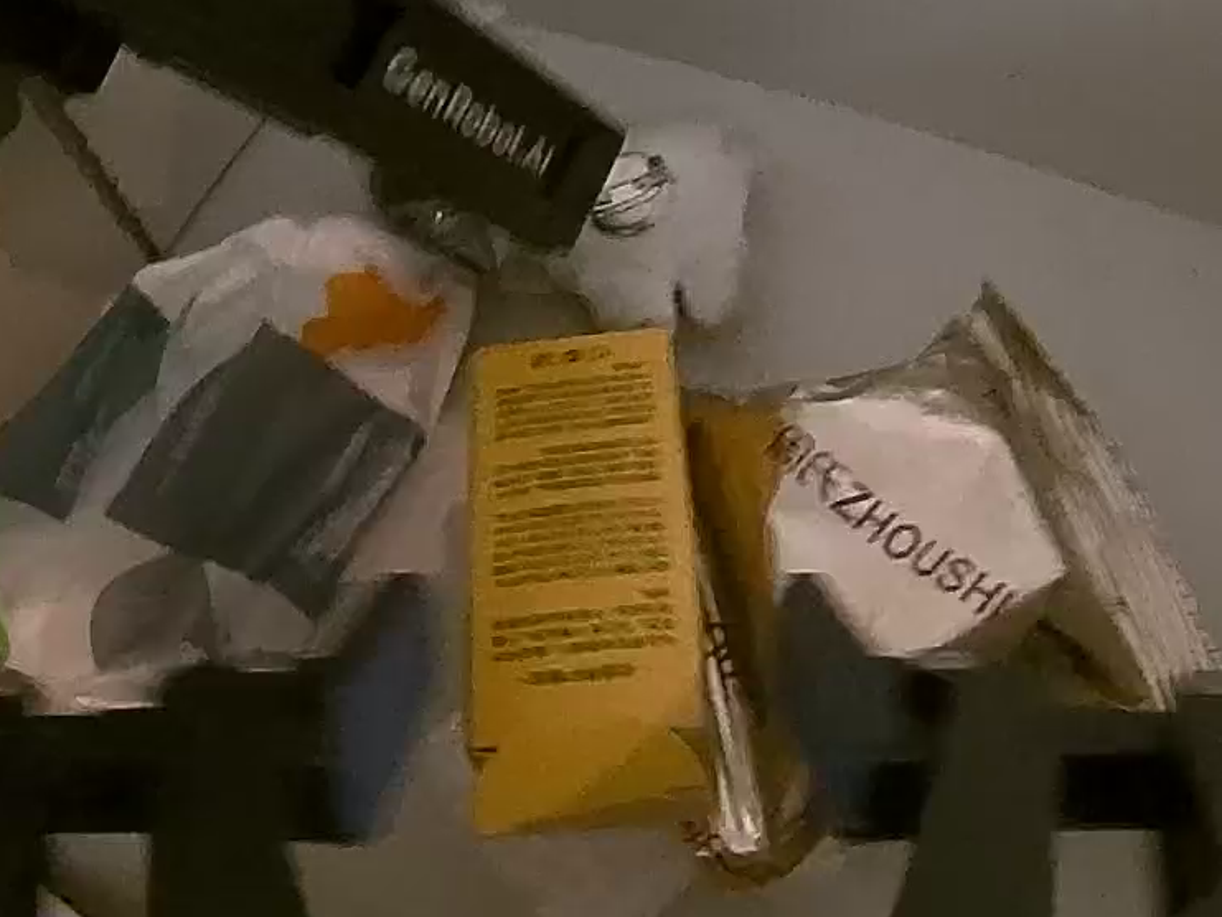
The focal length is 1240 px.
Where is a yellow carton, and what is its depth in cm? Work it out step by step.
Location: (582, 536)
Opposite edges: (470, 585), (694, 578)
Apparent size = √((694 − 470)² + (585 − 578)²) = 224 px
Actual size ≈ 2.5 cm
Depth = focal length × actual size / apparent size = 1240 × 2.5 / 224 = 13.8 cm
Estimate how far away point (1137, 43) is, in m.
0.219
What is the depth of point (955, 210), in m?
0.260
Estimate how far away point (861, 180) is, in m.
0.268
